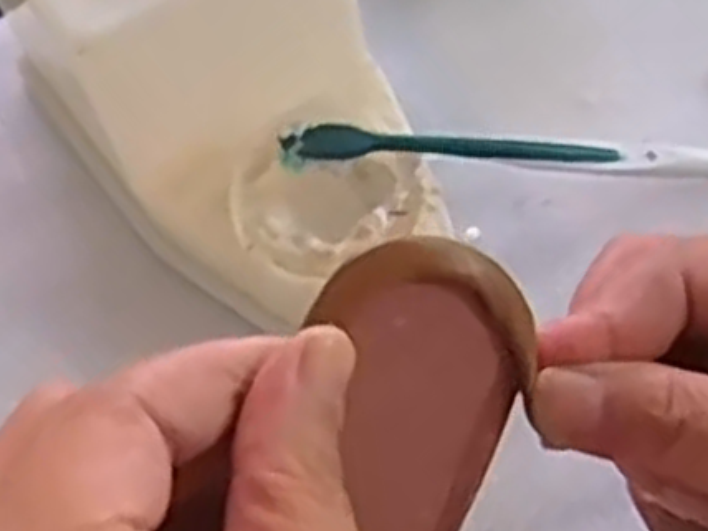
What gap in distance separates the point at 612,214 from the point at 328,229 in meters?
0.107

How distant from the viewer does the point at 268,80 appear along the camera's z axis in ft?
1.316

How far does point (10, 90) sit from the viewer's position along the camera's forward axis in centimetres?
50.0

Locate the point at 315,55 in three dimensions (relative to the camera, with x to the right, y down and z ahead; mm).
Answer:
(-13, -73, 405)

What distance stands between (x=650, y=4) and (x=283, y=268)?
0.654 feet

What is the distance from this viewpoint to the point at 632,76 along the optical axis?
1.511ft

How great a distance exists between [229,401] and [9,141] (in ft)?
0.965

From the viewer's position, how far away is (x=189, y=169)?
40.6 centimetres

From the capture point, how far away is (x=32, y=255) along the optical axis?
0.452m

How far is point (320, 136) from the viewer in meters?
0.403

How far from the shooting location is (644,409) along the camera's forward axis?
0.802ft

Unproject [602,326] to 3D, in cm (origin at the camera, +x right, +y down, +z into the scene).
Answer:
(5.5, 1.4, 25.3)

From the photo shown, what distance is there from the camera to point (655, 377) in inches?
9.79

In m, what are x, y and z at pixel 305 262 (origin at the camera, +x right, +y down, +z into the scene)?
(-0.015, -0.002, 0.400)

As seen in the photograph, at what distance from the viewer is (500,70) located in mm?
477
